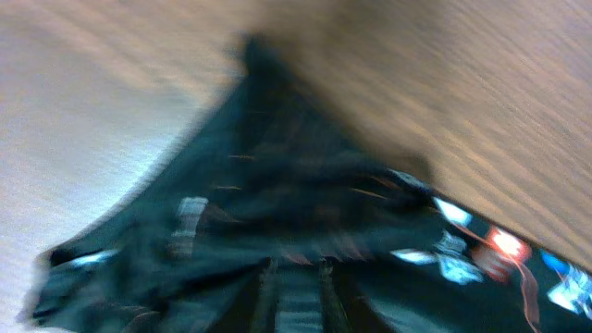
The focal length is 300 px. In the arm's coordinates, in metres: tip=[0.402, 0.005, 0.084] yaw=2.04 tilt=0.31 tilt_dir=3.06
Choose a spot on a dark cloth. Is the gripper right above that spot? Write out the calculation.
Dark cloth: pixel (278, 218)
Spot straight below the gripper: (272, 194)
Offset right in the picture ≈ 0.003 m
Offset up in the picture ≈ -0.015 m
Picture right, in the arm's axes = (cos(yaw), sin(yaw)) = (cos(2.04), sin(2.04)) = (-0.452, 0.892)
Picture up, in the arm's axes = (-sin(yaw), cos(yaw)) = (-0.892, -0.452)
Move = offset right × picture right + offset up × picture up = 0.003 × (-0.452, 0.892) + (-0.015) × (-0.892, -0.452) = (0.012, 0.009) m
New position = tip + move = (0.402, 0.005) + (0.012, 0.009) = (0.414, 0.014) m
Distance to move = √(0.012² + 0.009²) = 0.015 m
Lined up (within 0.02 m)? 0.015 < 0.02, so yes
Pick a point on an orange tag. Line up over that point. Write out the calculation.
Orange tag: pixel (496, 258)
Spot straight below the gripper: (272, 194)
Offset right in the picture ≈ 0.161 m
Offset up in the picture ≈ -0.054 m
Picture right, in the arm's axes = (cos(yaw), sin(yaw)) = (cos(2.04), sin(2.04)) = (-0.452, 0.892)
Picture up, in the arm's axes = (-sin(yaw), cos(yaw)) = (-0.892, -0.452)
Move = offset right × picture right + offset up × picture up = 0.161 × (-0.452, 0.892) + (-0.054) × (-0.892, -0.452) = (-0.025, 0.168) m
New position = tip + move = (0.402, 0.005) + (-0.025, 0.168) = (0.377, 0.173) m
Distance to move = √((-0.025)² + 0.168²) = 0.170 m
Lined up to begin with (within 0.02 m)? 0.170 ≥ 0.02, so no
